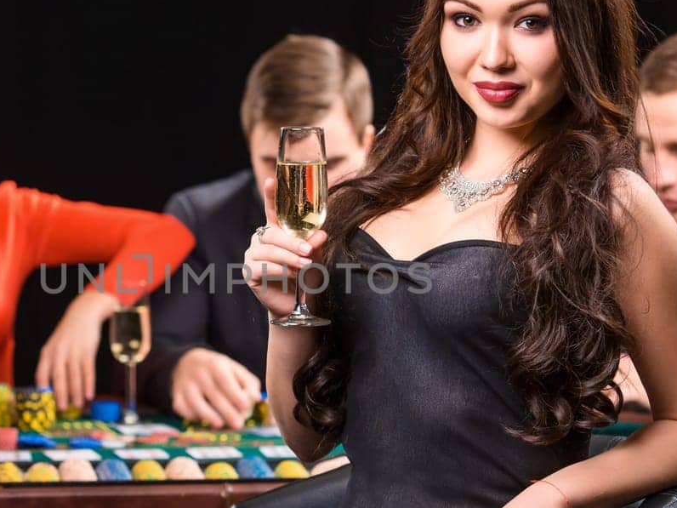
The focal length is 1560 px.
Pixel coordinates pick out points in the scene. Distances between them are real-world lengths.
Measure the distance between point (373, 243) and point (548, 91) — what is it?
1.15 ft

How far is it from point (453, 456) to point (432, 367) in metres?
0.13

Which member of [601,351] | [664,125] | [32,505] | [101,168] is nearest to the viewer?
[601,351]

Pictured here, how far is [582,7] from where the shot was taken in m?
2.26

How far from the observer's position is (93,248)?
5.17 metres

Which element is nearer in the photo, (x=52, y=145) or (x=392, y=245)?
(x=392, y=245)

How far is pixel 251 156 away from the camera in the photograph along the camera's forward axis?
5399 millimetres

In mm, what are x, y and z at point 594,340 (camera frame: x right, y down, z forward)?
(359, 122, 2223)

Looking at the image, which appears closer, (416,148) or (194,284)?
(416,148)

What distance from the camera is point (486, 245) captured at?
230 centimetres

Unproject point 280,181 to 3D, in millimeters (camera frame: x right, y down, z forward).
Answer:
(-85, -105, 2269)

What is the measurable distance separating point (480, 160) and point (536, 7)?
0.27 meters

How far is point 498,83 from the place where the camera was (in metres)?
2.29

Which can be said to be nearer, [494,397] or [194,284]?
[494,397]

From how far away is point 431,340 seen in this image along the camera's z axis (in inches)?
91.0

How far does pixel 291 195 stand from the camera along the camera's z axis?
2.26 metres

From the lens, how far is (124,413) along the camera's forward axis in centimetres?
426

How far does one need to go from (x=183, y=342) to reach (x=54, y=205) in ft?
2.65

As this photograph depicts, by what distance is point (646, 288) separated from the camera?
2243 mm

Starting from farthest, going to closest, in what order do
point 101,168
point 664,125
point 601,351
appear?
point 101,168, point 664,125, point 601,351

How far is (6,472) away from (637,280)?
1.63m

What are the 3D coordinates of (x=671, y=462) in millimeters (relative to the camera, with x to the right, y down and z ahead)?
(478, 300, 2280)

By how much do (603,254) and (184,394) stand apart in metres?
2.18
